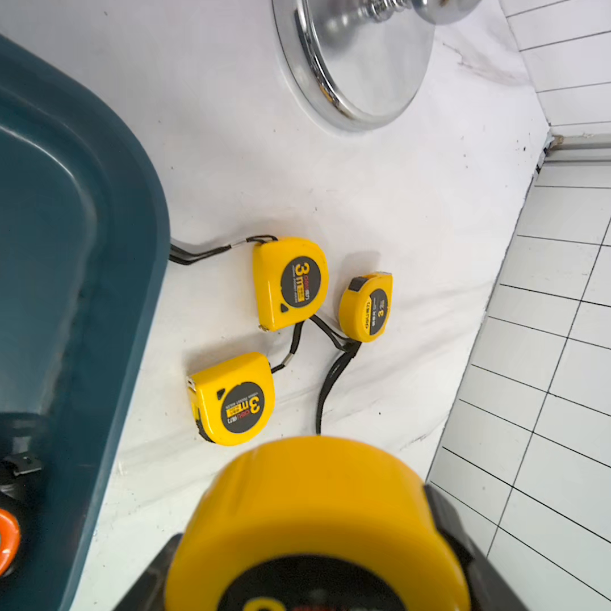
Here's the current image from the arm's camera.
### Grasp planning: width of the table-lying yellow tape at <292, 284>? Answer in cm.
5.7

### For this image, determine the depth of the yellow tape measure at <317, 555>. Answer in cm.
6.0

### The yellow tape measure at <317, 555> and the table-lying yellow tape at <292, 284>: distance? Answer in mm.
219

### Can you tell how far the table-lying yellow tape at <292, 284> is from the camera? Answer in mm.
270

